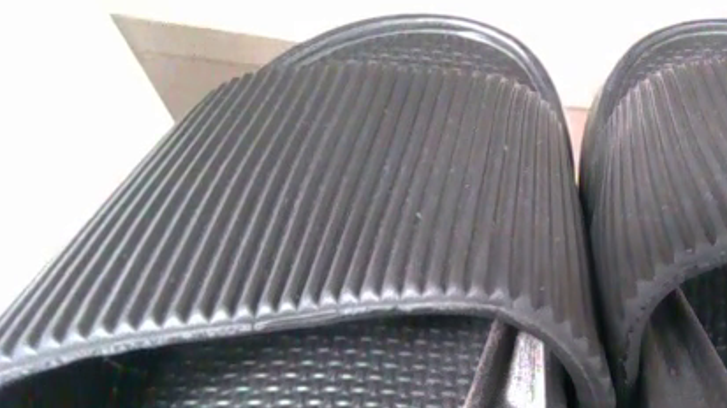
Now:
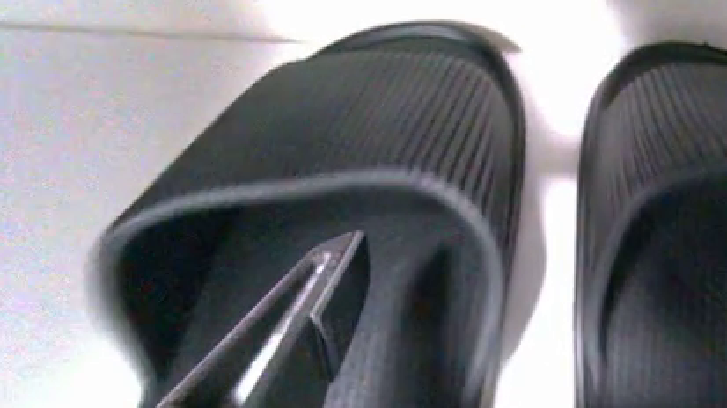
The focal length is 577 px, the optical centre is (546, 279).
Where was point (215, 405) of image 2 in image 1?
on the gripper
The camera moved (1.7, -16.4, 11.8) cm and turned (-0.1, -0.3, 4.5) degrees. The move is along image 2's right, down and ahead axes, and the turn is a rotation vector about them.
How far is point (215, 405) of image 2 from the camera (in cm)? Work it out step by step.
Same point in image 1: it moves with the camera, so can't triangulate
Depth ~ 7.8 cm
